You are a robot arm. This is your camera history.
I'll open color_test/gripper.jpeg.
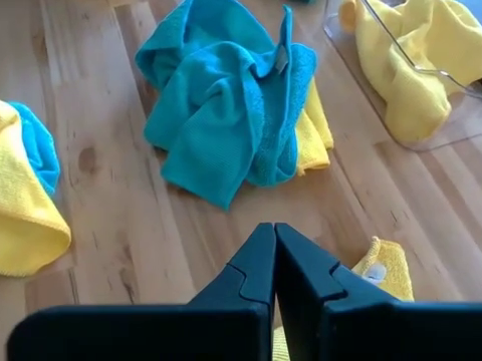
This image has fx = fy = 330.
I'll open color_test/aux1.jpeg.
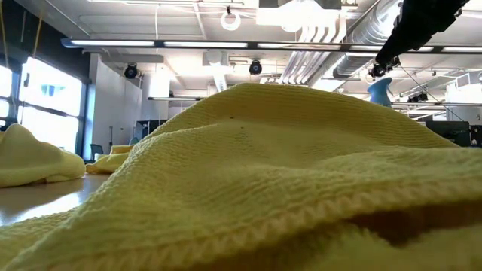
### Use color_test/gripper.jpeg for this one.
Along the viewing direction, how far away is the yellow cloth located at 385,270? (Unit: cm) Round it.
28

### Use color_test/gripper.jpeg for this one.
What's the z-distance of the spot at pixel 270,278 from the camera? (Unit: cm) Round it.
7

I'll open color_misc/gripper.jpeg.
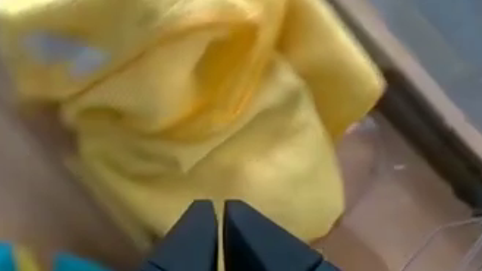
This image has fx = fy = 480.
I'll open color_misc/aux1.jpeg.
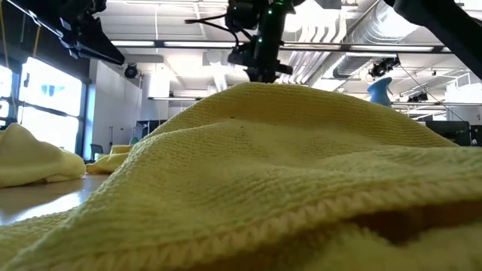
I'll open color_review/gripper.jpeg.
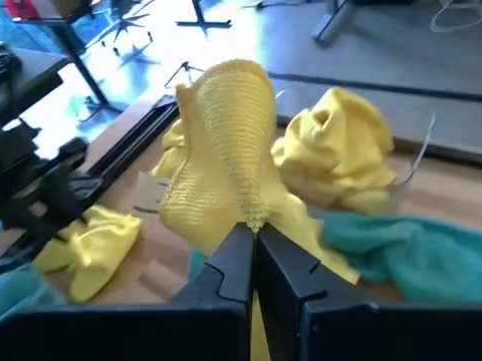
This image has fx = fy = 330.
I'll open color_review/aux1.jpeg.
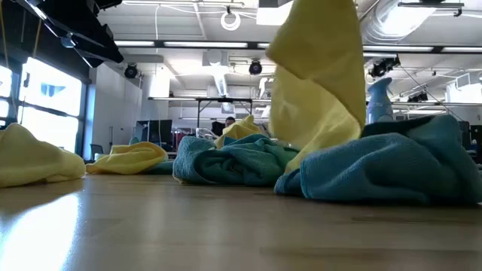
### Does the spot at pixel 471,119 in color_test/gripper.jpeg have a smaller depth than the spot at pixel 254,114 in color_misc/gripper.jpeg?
Nope

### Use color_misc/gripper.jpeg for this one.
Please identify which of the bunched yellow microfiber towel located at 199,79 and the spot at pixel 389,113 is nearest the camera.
bunched yellow microfiber towel located at 199,79

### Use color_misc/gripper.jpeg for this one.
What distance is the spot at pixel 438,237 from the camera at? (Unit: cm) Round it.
33

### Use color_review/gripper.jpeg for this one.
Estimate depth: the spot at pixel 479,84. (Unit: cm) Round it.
180

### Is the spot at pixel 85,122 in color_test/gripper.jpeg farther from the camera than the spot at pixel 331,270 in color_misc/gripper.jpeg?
Yep

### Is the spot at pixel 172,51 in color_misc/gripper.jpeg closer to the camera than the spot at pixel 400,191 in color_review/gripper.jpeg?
Yep

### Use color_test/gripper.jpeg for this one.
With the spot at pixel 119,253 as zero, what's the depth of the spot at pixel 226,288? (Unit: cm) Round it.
-22

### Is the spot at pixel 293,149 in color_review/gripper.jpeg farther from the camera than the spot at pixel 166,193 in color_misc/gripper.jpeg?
Yep

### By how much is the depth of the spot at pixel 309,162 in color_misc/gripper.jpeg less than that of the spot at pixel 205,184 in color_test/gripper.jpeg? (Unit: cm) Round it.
4

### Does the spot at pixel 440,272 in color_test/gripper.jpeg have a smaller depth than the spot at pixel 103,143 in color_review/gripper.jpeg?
Yep

